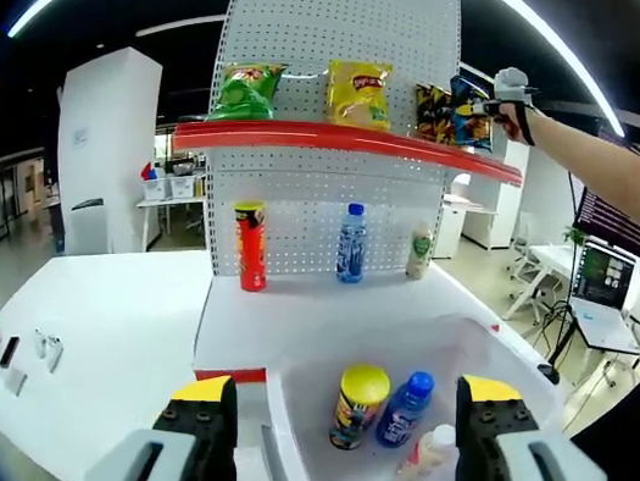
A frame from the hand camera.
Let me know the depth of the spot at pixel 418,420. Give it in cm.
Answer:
32.3 centimetres.
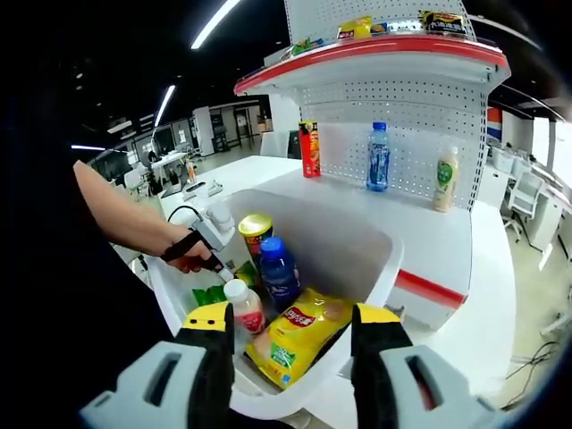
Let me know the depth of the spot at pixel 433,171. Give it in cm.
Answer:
43.8 centimetres.
